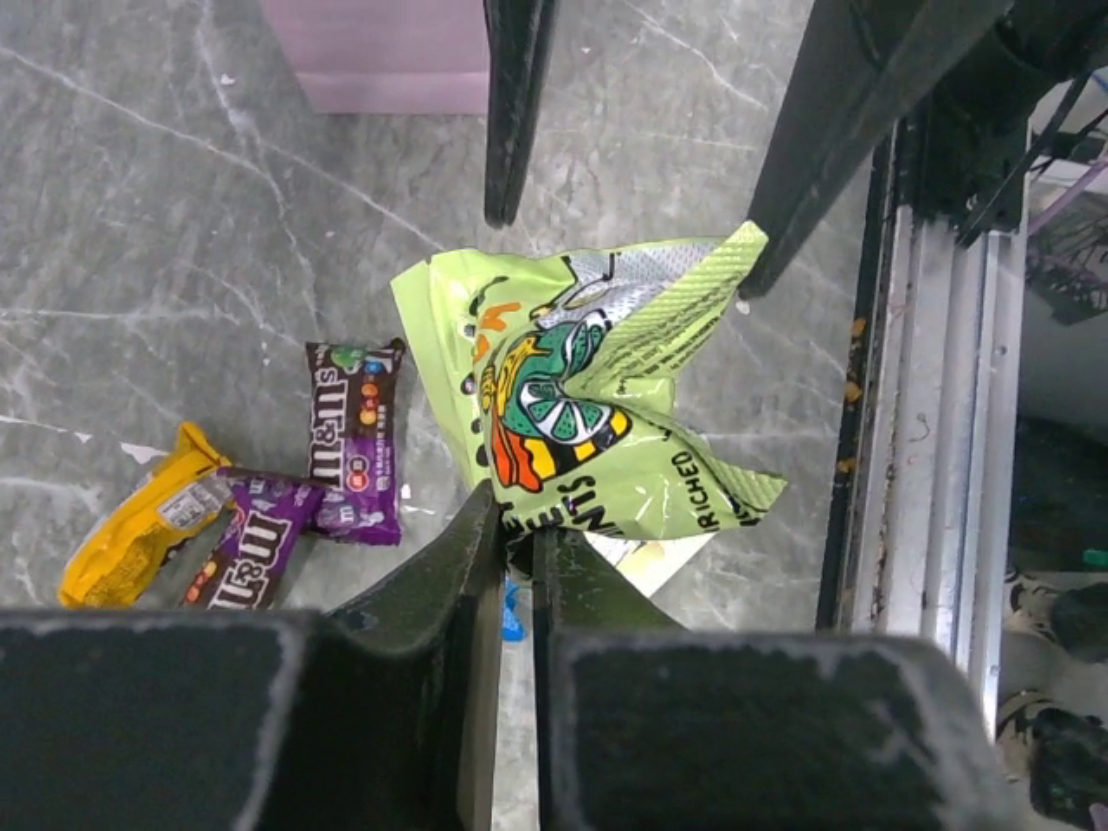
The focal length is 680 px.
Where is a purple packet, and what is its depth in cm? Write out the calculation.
Pixel: (352, 457)
Opposite edges: (355, 348), (355, 541)
Apparent size = 541 - 348 = 193 px
Real size ~ 11.2 cm
Distance = focal length * real size / apparent size = 680 * 11.2 / 193 = 39.5 cm
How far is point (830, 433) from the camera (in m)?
0.423
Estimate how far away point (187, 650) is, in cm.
3.3
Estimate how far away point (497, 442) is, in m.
0.114
